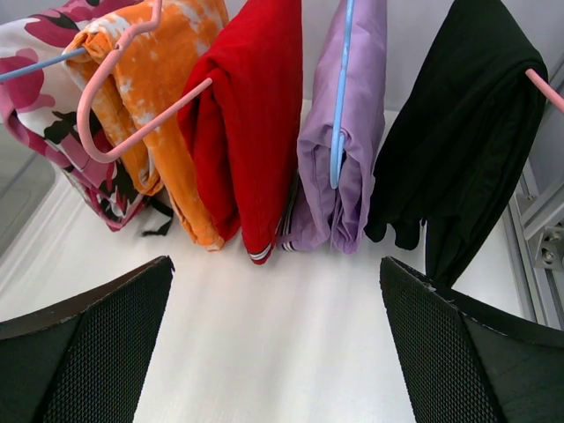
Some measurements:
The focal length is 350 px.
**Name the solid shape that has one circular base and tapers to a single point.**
A cone

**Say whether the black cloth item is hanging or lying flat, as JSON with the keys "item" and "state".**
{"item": "black cloth item", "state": "hanging"}

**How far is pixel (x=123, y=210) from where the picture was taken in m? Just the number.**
0.429

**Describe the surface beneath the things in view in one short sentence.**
It is a plain, smooth, white surface.

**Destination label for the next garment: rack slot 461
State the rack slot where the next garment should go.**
Rack slot 461

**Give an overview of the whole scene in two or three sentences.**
A row of colorful cloth items hangs from pink and blue hangers above a white surface. From left to right they are patterned pink and white, mottled orange, red, purple and black. Two dark gripper fingers reach in from the bottom of the view.

